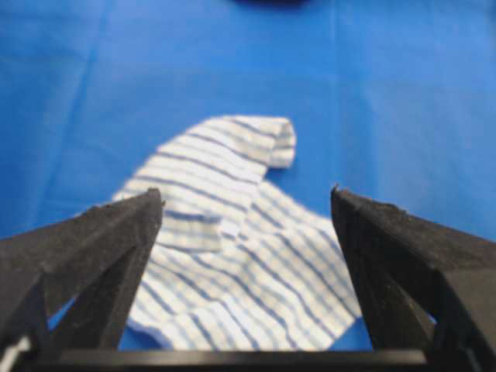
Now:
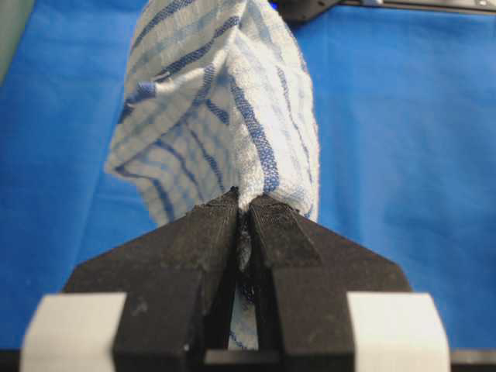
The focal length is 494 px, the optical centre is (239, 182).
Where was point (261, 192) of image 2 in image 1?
moved
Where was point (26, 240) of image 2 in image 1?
out of view
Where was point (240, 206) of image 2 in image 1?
moved
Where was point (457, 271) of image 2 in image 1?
out of view
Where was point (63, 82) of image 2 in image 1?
[18, 64]
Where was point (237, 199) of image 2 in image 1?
moved
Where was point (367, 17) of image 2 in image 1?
out of view
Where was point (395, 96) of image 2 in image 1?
[414, 83]
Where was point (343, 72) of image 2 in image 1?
[352, 55]
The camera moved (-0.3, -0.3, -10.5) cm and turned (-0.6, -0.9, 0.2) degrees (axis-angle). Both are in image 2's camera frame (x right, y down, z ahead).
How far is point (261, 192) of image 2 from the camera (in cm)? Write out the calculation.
In image 1: it moved, so can't triangulate
Estimated depth ≈ 13.9 cm
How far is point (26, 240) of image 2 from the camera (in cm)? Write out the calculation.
In image 1: out of view, so can't triangulate
Estimated depth ≈ 51.3 cm
